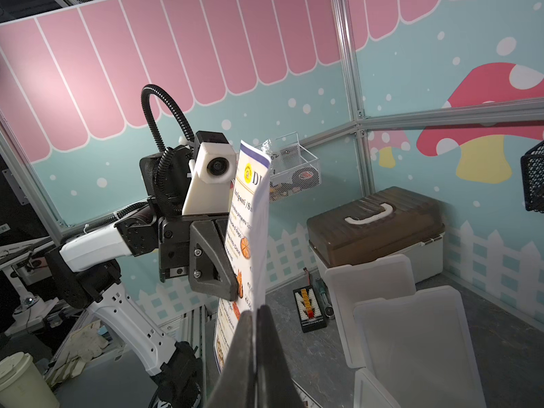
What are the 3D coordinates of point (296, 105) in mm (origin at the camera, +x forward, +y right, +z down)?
(770, 79, -309)

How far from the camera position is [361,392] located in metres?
0.326

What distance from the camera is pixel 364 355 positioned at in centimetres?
41.8

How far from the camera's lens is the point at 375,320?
0.411m

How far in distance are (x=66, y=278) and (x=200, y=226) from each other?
1.232ft

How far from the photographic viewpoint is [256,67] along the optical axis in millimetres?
704

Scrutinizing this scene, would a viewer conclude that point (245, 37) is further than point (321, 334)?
Yes

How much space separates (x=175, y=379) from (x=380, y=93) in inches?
35.16

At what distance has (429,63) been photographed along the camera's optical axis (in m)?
0.576

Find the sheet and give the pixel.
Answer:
(251,228)

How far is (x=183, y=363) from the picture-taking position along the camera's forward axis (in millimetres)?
502

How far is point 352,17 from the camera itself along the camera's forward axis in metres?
0.731

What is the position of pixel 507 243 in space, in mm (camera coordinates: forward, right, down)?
(562, 527, 82)

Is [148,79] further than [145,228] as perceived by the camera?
Yes

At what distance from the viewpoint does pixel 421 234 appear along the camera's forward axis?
0.647 metres

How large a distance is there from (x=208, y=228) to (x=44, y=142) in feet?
2.271

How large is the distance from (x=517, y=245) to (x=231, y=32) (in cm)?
86.9

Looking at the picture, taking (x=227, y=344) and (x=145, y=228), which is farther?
(x=145, y=228)
